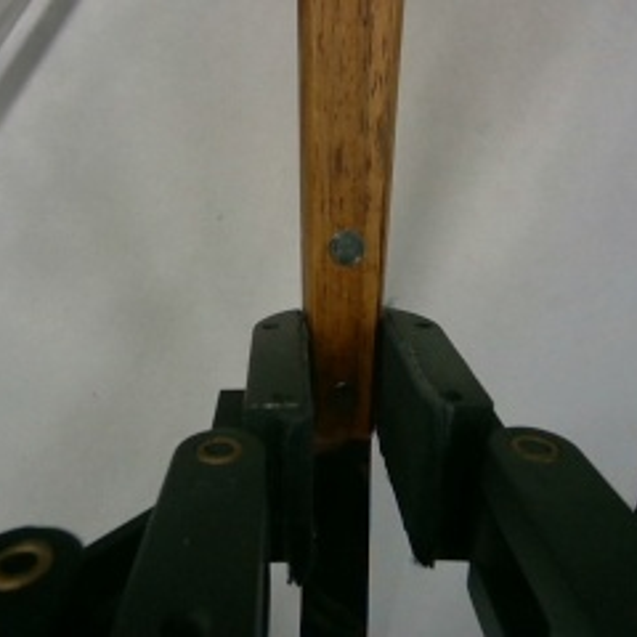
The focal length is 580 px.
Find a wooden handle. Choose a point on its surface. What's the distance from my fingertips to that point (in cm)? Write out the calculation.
Where the fingertips would meet: pixel (343, 357), depth: about 11.4 cm
Wooden handle: pixel (346, 27), depth: about 7.4 cm
Forward = object depth - fingertip depth = 7.4 - 11.4 = -4.0 cm
Right of the fingertips: about -0.3 cm
Down from the fingertips: about -4.5 cm
Distance = sqrt(forward^2 + right^2 + down^2) = sqrt((-4.0)^2 + (-0.3)^2 + (-4.5)^2) = 6.0 cm
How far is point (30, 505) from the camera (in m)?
0.154
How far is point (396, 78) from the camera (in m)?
0.077
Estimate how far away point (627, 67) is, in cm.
18.7
